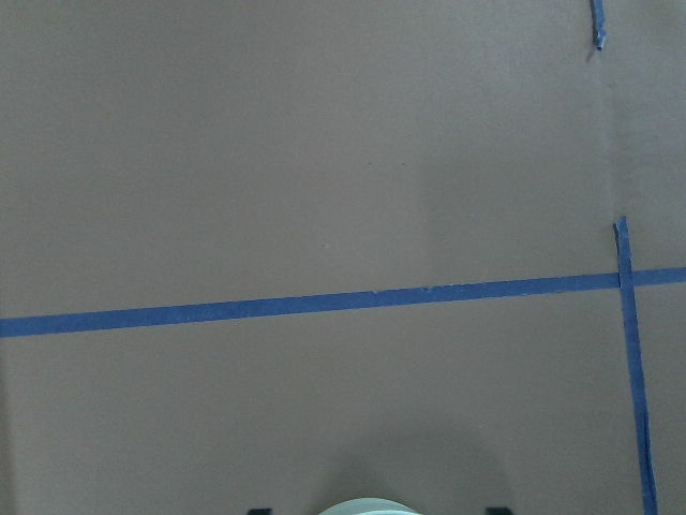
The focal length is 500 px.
distance from camera to pixel [325, 166]? Answer: roughly 11.9 inches
How far does pixel [478, 223] lie from the point of view of this shot? Answer: roughly 12.5 inches
Where along the depth axis is pixel [301, 186], counting from the camera? Answer: roughly 11.8 inches
Can you tell me which is farther away, pixel [664, 76] or pixel [155, 461]? Answer: pixel [664, 76]
How far is pixel [500, 246] from where the picture was taken? Answer: roughly 12.5 inches
